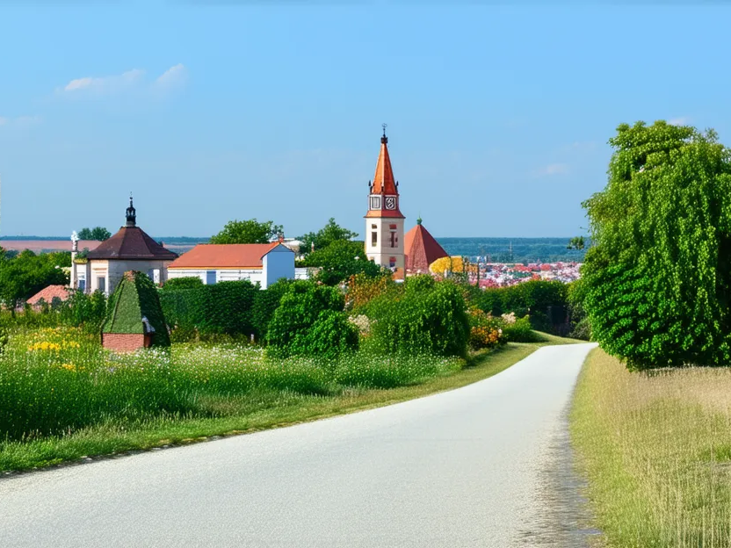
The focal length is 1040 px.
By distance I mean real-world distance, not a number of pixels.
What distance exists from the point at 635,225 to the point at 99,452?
65.1 ft

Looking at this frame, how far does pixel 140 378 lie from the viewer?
1719 cm

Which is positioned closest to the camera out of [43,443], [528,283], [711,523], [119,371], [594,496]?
[711,523]

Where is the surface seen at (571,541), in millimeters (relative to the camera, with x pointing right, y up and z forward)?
(1646, -2141, 8400)

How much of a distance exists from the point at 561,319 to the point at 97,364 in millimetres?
61305

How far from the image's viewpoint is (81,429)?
14.1m

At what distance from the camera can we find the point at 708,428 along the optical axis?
13561mm

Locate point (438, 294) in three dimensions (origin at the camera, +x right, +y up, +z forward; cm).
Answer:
(239, -67, 3409)

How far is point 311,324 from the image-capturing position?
104 feet

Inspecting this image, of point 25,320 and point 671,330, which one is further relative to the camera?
point 25,320

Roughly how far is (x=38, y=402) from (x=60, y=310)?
22968mm

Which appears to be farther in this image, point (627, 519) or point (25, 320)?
point (25, 320)

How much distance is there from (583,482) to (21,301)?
2016 inches

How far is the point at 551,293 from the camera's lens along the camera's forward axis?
73.8 m

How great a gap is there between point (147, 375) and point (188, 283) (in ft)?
149

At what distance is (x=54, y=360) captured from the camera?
1689 centimetres

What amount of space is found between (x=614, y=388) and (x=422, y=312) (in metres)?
12.8

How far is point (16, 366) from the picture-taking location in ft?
49.5

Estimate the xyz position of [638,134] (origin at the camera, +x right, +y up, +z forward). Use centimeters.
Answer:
(864, 441, 3337)

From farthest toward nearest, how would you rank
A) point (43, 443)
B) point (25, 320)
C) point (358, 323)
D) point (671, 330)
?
point (358, 323) > point (25, 320) > point (671, 330) > point (43, 443)

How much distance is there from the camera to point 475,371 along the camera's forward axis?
105 feet

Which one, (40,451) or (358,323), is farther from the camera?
(358,323)

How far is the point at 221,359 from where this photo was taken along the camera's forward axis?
2319 cm
